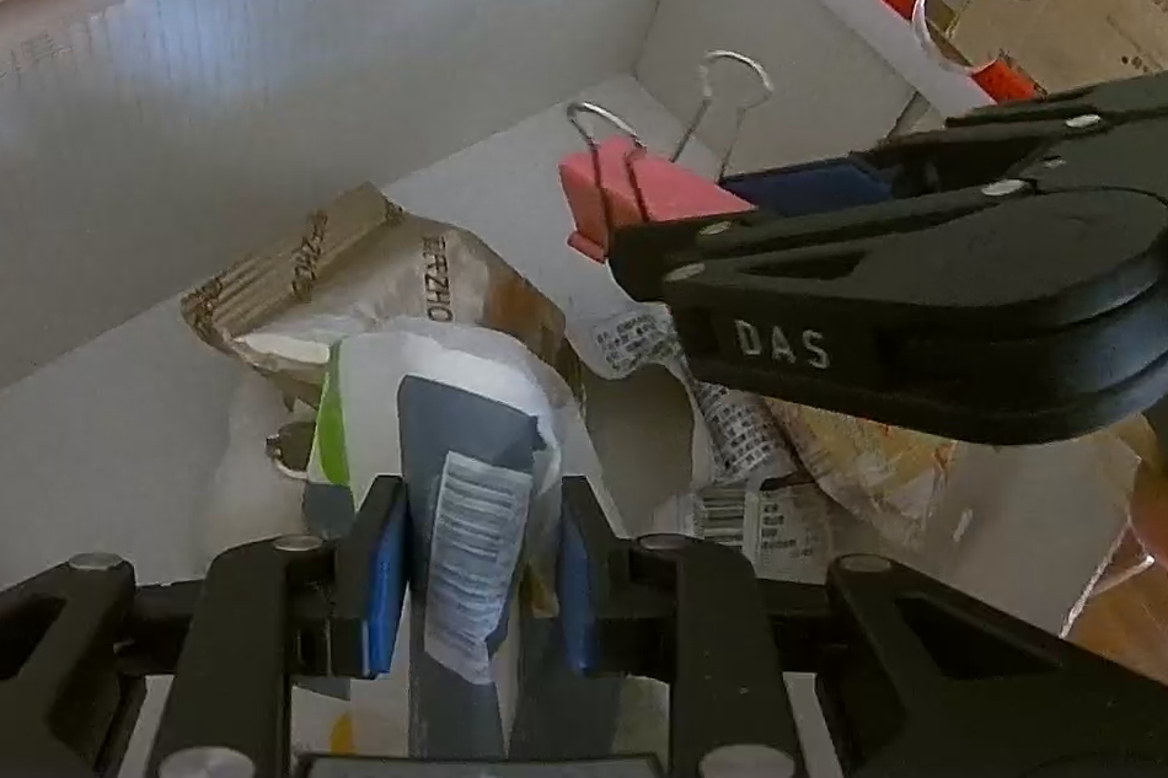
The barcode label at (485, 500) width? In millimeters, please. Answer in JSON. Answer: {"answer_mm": 11}
